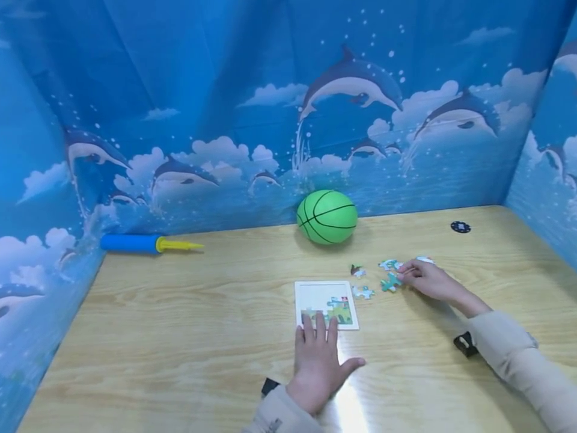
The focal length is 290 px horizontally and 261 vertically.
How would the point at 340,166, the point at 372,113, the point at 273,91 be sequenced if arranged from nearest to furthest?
the point at 273,91
the point at 372,113
the point at 340,166

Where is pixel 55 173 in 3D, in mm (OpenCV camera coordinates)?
(-429, -89, 481)

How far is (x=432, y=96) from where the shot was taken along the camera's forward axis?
583 mm

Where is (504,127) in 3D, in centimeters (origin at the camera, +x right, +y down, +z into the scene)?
(43.1, -19.7, 63.2)

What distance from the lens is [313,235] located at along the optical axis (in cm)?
62.6

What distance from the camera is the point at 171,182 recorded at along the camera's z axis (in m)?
0.617

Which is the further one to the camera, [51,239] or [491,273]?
[491,273]

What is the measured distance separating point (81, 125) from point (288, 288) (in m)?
0.571

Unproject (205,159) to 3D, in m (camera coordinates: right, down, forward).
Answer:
(-0.178, -0.135, 0.594)

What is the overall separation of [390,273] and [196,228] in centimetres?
46.7

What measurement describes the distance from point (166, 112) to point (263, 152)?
210 mm

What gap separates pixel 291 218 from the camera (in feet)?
2.435

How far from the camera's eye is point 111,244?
69.4 cm

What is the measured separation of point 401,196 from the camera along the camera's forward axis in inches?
28.32

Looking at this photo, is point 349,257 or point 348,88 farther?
point 349,257

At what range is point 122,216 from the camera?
2.256 ft

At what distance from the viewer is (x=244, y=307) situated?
56.5cm

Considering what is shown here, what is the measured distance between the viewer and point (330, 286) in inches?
23.19

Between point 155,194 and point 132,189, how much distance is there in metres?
0.063

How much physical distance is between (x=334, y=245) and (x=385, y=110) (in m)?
0.328

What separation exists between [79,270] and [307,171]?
55.9 cm

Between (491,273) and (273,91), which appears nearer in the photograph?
(273,91)

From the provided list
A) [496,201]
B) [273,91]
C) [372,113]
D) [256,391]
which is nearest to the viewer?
[256,391]
